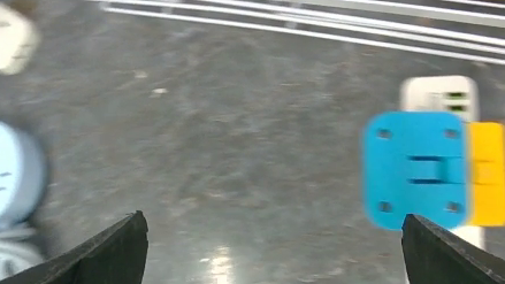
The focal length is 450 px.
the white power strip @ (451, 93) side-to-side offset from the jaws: 4.9 inches right.
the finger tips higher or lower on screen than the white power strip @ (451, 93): Lower.
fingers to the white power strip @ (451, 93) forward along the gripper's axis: 6.4 inches.
